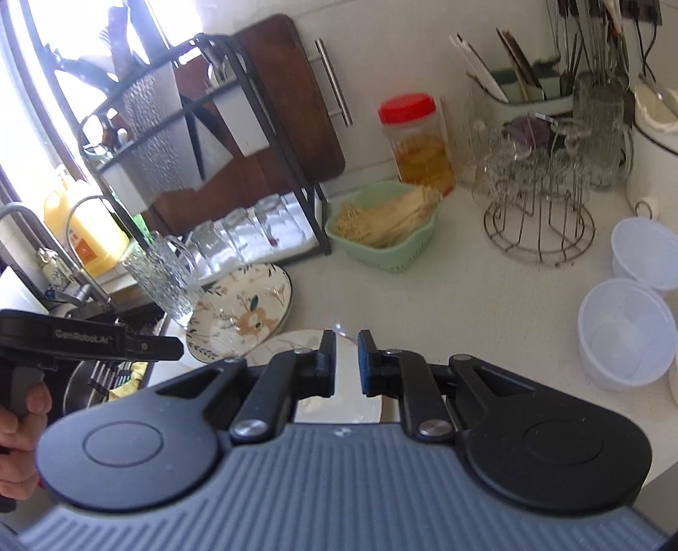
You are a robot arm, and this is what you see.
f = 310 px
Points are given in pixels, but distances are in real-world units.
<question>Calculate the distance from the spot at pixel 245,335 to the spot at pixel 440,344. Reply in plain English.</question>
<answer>25.6 centimetres</answer>
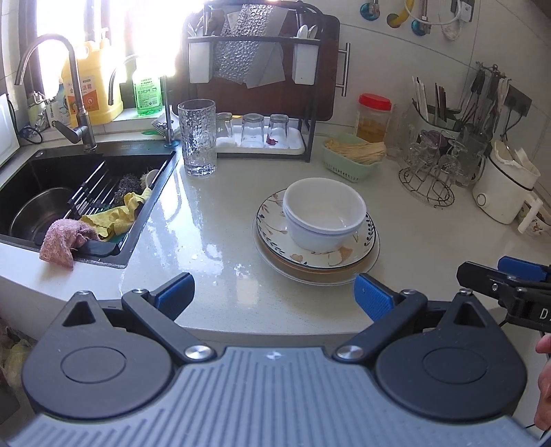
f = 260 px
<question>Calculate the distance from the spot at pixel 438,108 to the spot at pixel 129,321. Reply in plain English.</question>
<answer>81.9 centimetres</answer>
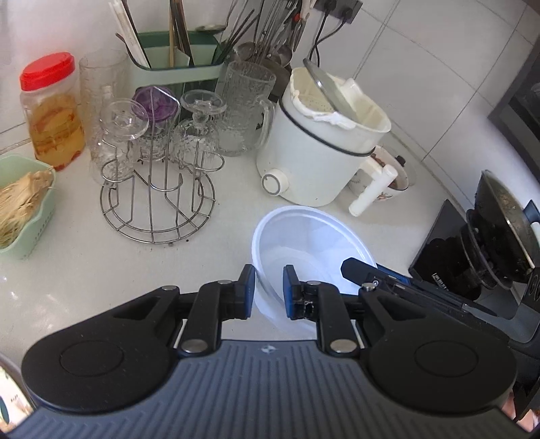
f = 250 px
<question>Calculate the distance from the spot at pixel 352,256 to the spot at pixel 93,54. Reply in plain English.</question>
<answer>44.8 centimetres</answer>
